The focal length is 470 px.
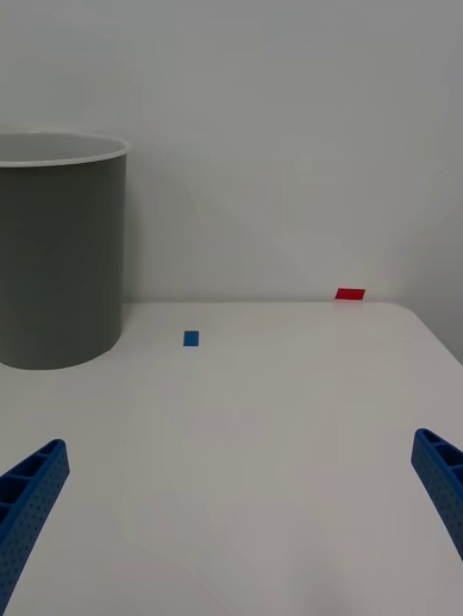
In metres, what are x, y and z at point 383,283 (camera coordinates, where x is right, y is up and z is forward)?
(0.232, 0.037, 0.712)

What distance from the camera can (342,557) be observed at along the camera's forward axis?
33.4cm

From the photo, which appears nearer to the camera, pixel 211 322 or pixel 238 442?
pixel 238 442

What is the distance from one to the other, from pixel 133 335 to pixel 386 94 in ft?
1.441

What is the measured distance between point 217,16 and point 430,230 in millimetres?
401

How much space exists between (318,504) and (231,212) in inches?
15.75

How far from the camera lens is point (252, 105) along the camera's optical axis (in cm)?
57.9

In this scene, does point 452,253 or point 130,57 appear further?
point 452,253

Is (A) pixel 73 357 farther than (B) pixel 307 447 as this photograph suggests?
Yes

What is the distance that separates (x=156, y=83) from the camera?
560 mm

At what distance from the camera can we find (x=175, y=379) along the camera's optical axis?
519 mm

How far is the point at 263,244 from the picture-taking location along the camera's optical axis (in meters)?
0.667

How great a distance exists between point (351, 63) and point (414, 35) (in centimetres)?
7.9

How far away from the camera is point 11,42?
1.734 feet

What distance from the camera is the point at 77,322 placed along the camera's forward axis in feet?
1.680

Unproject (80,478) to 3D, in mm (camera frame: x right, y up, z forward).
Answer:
(-126, -143, 388)

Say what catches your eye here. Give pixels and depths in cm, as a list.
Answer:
- gray bin (44, 251): 45.4 cm

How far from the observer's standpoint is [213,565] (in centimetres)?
32.4
